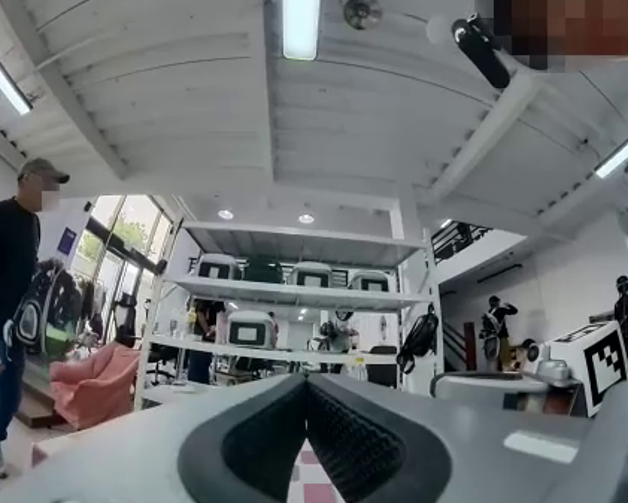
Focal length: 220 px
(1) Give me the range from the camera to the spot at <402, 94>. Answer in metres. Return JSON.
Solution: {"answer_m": 1.6}
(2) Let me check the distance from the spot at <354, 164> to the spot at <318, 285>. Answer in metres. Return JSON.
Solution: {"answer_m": 1.5}
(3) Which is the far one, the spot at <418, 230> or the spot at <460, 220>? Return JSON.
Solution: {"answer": "spot at <460, 220>"}
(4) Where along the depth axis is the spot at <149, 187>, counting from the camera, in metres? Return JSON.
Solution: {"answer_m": 2.4}
